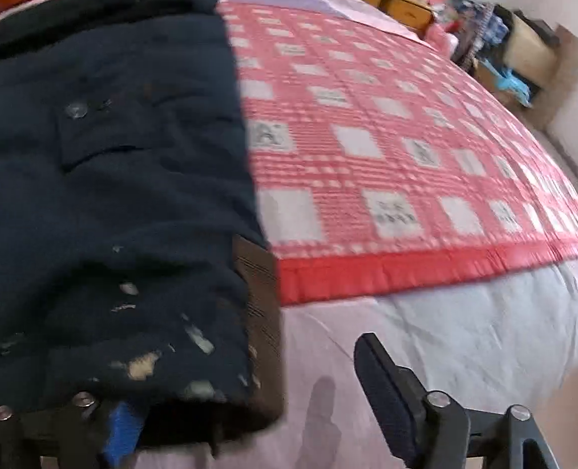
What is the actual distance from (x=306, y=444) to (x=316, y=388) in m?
0.028

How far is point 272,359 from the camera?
0.111 m

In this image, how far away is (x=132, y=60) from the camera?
0.779 feet

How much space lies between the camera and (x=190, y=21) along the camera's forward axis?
0.315m

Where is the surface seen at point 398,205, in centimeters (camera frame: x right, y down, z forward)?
(8.1, -2.2, 22.1)

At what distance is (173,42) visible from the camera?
27.3 centimetres

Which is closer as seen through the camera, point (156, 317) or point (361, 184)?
point (156, 317)

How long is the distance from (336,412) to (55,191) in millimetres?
188

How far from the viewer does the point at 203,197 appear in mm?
154

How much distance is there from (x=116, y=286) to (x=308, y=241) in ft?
0.359

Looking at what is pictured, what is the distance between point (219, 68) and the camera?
0.244m

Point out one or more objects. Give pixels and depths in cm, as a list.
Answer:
- brown ribbed cuff (257,296): 12.4 cm
- bed (448,342): 16.5 cm
- mat (399,141): 28.0 cm

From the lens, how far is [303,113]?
10.47 inches

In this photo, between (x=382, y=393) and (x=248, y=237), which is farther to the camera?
(x=248, y=237)

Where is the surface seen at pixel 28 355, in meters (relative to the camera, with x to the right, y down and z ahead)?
(-0.106, 0.048, 0.087)

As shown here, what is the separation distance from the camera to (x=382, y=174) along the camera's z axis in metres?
0.237

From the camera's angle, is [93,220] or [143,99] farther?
[143,99]

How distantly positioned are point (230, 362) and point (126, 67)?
27.0 cm
